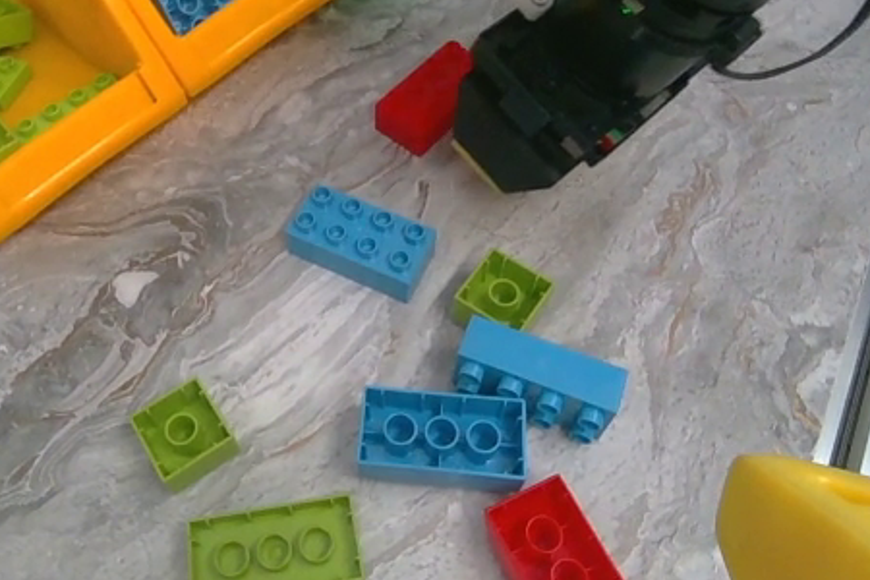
Find the gripper displacement, left-right and up-down in the camera view, that aligns it with the green brick at <277, 551>.
1: 2.2 centimetres to the right, 16.8 centimetres up 2: 2.2 centimetres to the left, 16.8 centimetres down 3: 2.2 centimetres to the left, 16.8 centimetres up 4: 2.2 centimetres to the right, 16.8 centimetres down
-> 2: 2.2 centimetres to the left, 16.8 centimetres down
Along the tool's pointing axis, how far past the tip is the blue brick at <437, 439>?
1: 62.0 centimetres 2: 32.0 centimetres 3: 8.5 centimetres 4: 16.5 centimetres
-> 4: 16.5 centimetres
Give the horizontal offset in the image from the fingertips to the blue brick at <437, 439>.
1: 4.0 centimetres to the right 2: 4.0 centimetres to the left
-> 1: 4.0 centimetres to the right
If we only count the gripper's forward direction, how far is the green brick at <277, 551> from the fingertips?
1: 13.5 centimetres 2: 8.0 centimetres 3: 22.7 centimetres
-> 1: 13.5 centimetres
